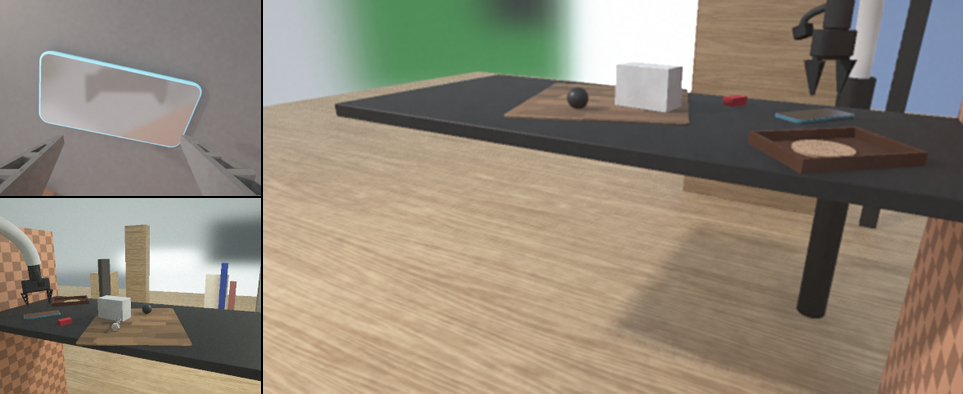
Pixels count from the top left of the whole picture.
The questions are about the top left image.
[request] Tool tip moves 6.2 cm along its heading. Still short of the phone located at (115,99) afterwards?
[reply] No.
